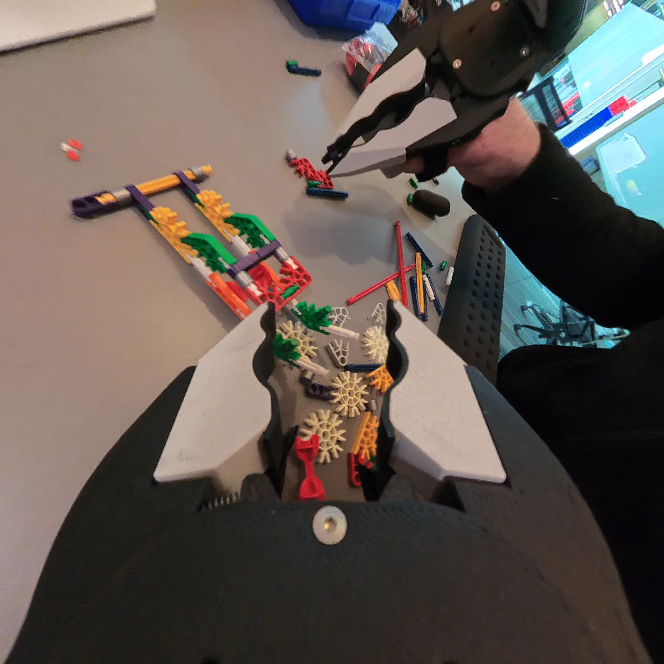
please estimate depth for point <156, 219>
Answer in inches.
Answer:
about 7.2in
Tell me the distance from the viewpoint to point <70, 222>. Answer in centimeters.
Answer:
about 16.7cm
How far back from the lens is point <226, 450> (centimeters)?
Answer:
about 6.5cm
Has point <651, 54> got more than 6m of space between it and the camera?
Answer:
no
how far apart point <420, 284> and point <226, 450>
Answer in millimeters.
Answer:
about 318mm
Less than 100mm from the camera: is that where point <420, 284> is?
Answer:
no
